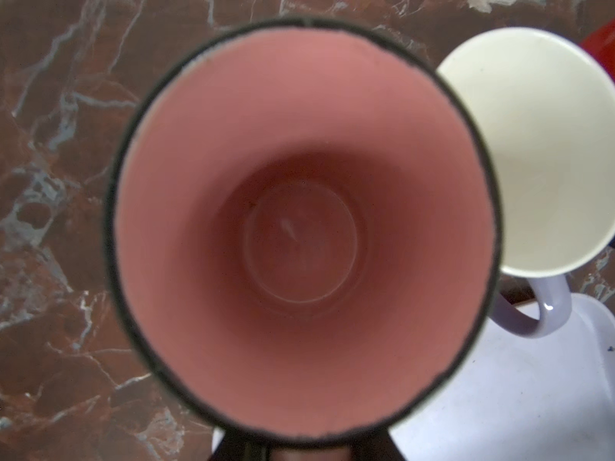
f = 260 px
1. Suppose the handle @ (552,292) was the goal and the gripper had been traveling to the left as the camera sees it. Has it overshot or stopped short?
overshot
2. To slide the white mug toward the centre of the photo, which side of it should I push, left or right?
right
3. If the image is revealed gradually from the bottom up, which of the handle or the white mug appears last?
the white mug
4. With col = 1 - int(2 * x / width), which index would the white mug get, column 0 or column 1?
column 0
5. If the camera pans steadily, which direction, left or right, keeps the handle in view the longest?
right
